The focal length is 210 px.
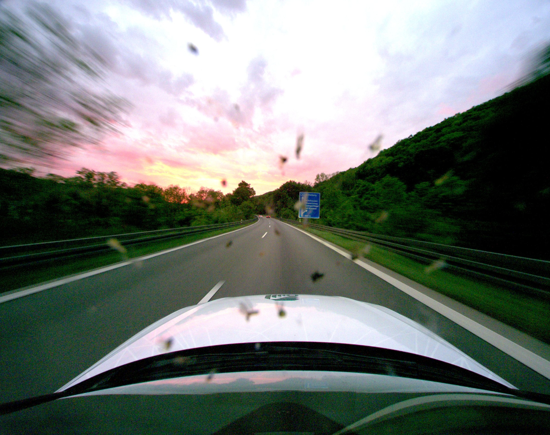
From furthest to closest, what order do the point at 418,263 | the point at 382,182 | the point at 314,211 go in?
1. the point at 314,211
2. the point at 382,182
3. the point at 418,263

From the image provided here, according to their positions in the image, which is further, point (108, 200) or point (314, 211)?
point (108, 200)

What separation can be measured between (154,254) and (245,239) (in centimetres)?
672

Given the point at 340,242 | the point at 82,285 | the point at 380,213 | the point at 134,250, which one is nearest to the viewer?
the point at 82,285

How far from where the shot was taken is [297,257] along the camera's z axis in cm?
796

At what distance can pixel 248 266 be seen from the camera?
6.53 meters

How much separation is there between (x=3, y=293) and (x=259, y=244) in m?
8.85

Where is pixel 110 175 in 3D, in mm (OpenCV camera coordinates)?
(-63638, -15181, 77962)

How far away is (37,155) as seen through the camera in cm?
963

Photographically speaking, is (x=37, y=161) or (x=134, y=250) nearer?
(x=134, y=250)

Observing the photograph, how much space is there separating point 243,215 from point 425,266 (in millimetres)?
55668

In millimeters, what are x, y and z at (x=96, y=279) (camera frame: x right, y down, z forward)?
(-4710, 1605, 5310)

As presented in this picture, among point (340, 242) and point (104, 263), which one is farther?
point (340, 242)

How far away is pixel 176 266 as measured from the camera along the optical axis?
6592mm

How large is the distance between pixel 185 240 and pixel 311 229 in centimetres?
1318

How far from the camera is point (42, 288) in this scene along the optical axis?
4.58 metres

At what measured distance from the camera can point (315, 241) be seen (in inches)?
512

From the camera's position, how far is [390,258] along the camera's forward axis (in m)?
6.56

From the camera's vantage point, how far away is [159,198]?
19136 mm

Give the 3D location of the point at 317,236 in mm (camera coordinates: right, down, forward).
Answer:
(3286, 1639, 17327)

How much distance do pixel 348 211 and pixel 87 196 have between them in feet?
265

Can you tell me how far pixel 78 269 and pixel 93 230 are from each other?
24.7 ft

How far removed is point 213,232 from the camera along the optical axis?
19.1 metres
